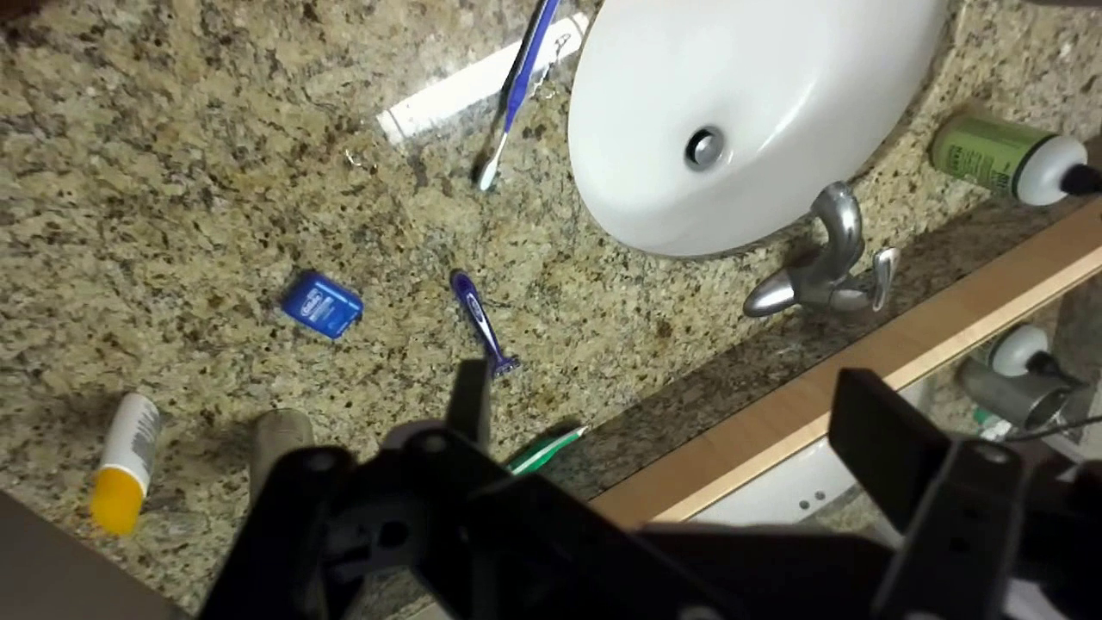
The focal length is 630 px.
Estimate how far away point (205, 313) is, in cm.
48.4
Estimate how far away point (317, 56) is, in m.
0.429
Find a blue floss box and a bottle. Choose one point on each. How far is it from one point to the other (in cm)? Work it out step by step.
Blue floss box: at (323, 304), depth: about 49.9 cm
Bottle: at (132, 444), depth: about 44.7 cm
Gap in the image plane: about 15.3 cm
Depth gap = 49.9 - 44.7 = 5.2 cm
Distance = sqrt(gap in the image plane^2 + depth gap^2) = sqrt(15.3^2 + 5.2^2) = 16.2 cm
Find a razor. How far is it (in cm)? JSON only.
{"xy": [482, 319], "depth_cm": 57.2}
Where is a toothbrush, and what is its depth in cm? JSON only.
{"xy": [520, 86], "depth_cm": 48.9}
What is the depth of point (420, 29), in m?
0.445
